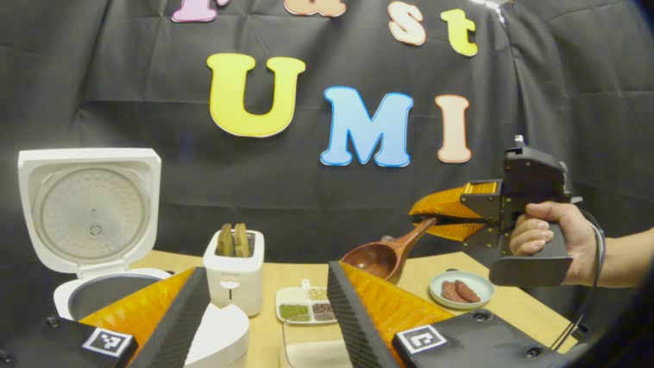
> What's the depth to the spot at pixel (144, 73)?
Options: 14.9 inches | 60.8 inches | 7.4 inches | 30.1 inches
30.1 inches
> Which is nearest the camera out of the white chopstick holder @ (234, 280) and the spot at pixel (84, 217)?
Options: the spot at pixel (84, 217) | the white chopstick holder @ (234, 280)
the spot at pixel (84, 217)
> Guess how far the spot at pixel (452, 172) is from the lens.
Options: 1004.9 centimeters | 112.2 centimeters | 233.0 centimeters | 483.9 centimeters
112.2 centimeters
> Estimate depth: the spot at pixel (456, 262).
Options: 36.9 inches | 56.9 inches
36.9 inches
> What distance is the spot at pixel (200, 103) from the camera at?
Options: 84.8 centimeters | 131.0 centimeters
84.8 centimeters
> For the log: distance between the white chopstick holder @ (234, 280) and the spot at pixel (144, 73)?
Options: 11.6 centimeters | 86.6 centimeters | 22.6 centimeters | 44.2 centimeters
86.6 centimeters
